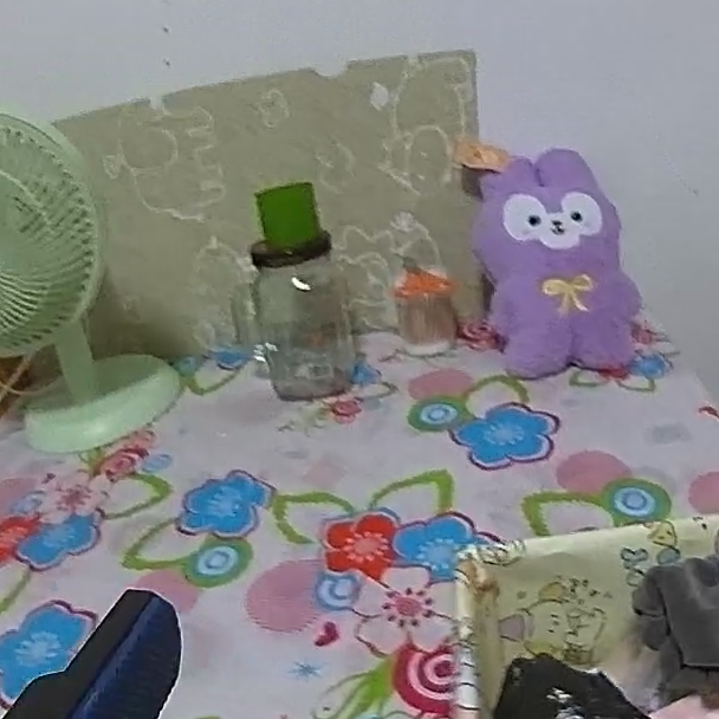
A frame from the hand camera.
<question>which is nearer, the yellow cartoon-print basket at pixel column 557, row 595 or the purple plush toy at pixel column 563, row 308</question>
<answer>The yellow cartoon-print basket is the nearer one.</answer>
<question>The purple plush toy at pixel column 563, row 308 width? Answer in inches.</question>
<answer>roughly 4.7 inches</answer>
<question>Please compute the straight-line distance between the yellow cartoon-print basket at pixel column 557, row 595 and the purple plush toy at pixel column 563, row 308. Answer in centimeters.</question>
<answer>approx 35.6 centimeters</answer>
